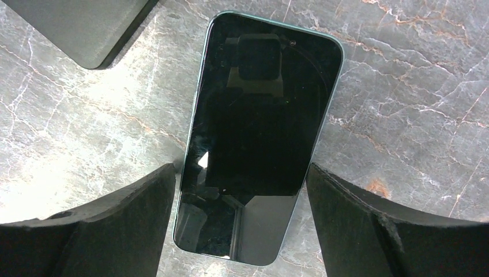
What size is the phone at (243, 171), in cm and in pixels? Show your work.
Physical span ≈ 14.8 cm
Opposite edges: (222, 258), (280, 23)
Span in the image = √((280 - 222)² + (258 - 23)²) = 242 px
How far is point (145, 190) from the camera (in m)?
0.100
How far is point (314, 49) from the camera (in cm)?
13.1
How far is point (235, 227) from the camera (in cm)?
16.0
